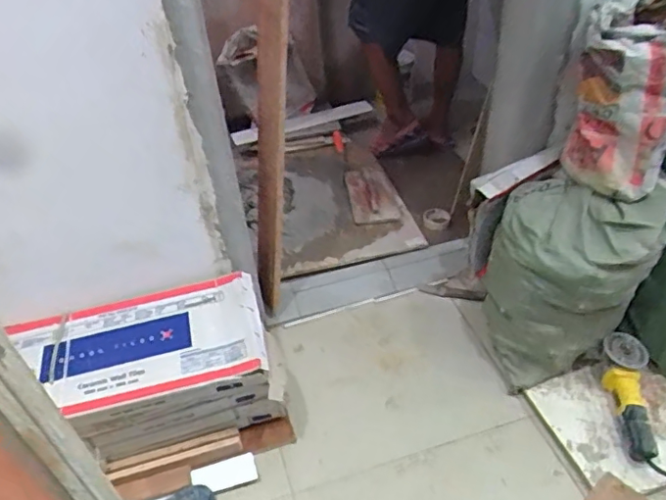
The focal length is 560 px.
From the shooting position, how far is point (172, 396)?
46.14 inches

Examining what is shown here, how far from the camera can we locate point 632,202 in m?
1.246

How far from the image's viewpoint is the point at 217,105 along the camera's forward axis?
1.147 metres

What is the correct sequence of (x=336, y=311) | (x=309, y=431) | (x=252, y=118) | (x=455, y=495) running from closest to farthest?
(x=455, y=495)
(x=309, y=431)
(x=336, y=311)
(x=252, y=118)

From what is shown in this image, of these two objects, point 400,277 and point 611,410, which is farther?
point 400,277

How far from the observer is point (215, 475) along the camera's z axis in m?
1.276

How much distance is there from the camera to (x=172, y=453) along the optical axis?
1298mm

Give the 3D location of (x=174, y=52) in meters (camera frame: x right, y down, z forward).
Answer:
(-0.296, -0.368, 1.048)

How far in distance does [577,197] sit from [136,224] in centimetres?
102.2

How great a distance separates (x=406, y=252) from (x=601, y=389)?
0.665m

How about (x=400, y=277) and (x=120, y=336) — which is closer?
(x=120, y=336)

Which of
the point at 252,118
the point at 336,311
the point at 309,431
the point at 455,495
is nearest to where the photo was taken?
the point at 455,495

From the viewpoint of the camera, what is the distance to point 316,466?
1.278m

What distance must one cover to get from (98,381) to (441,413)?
0.808 meters

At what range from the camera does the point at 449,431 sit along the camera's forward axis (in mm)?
1322

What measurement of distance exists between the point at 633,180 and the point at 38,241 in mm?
1346

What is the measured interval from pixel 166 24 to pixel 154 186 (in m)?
0.370

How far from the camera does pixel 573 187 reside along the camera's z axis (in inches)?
50.87

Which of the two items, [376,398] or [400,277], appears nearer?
[376,398]

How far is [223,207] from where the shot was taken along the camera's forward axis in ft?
4.281

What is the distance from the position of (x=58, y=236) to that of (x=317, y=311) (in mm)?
722

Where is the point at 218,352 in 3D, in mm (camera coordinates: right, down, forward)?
(-257, 230, 1234)

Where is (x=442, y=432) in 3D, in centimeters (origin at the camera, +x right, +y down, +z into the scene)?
(26.0, 43.7, 132.3)
